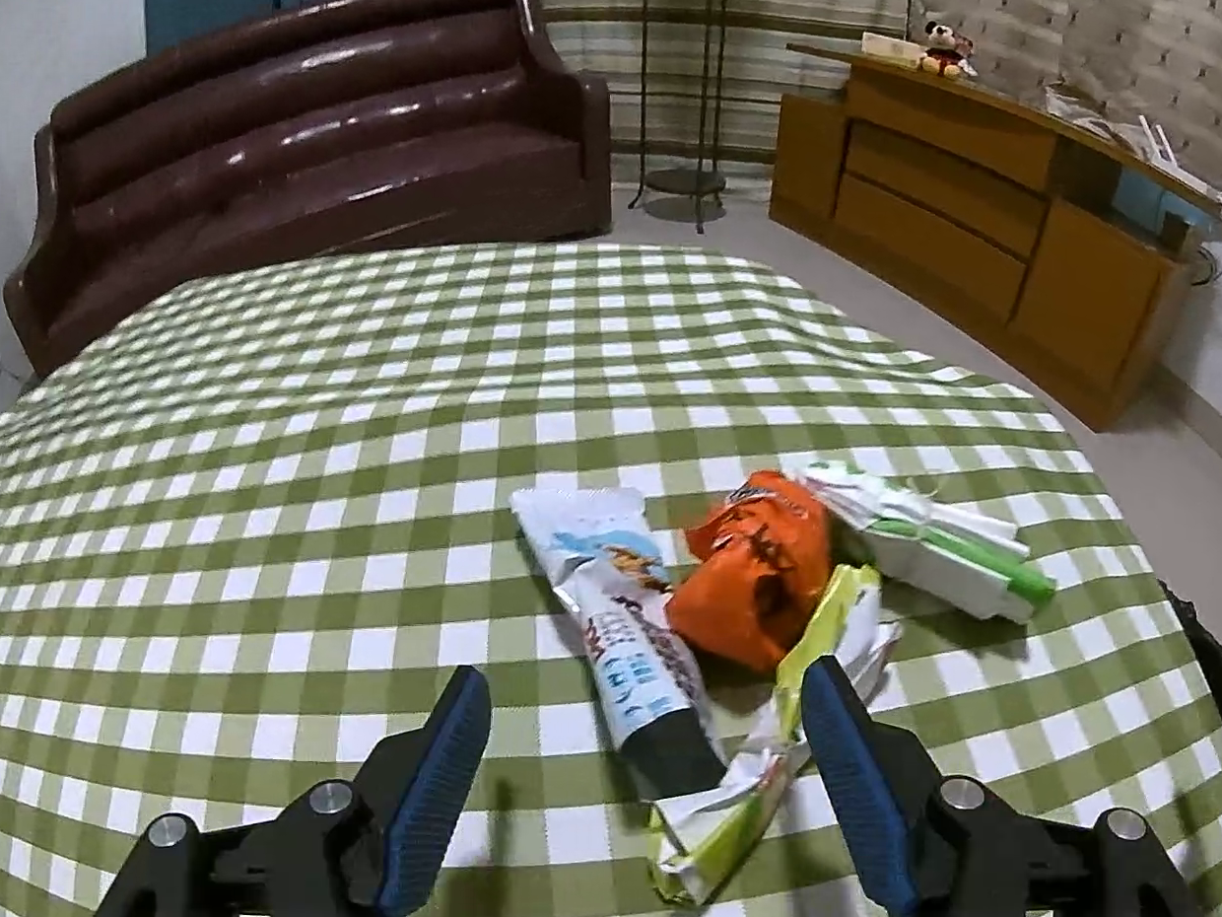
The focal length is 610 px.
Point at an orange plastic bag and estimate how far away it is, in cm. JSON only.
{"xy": [753, 594], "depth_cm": 13.6}
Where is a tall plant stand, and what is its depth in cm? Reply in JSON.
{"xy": [682, 179], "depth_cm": 176.1}
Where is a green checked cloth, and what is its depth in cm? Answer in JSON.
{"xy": [222, 558], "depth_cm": 17.7}
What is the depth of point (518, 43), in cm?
151.8
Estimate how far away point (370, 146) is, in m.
1.427
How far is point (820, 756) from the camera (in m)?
0.099
